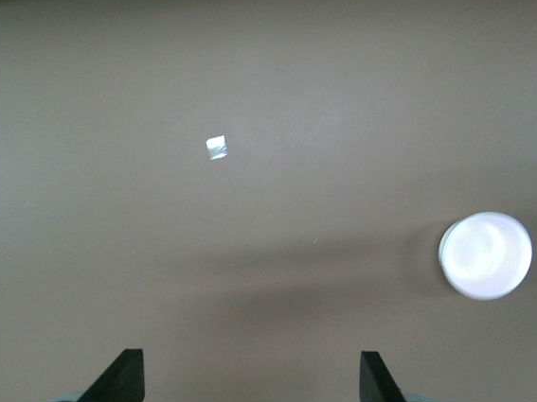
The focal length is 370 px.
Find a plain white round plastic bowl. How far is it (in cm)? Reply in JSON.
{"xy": [485, 253], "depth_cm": 55.5}
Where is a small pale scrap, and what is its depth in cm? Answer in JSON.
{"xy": [215, 145], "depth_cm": 55.4}
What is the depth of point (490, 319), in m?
0.571
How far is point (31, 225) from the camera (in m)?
0.581
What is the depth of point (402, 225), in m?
0.558
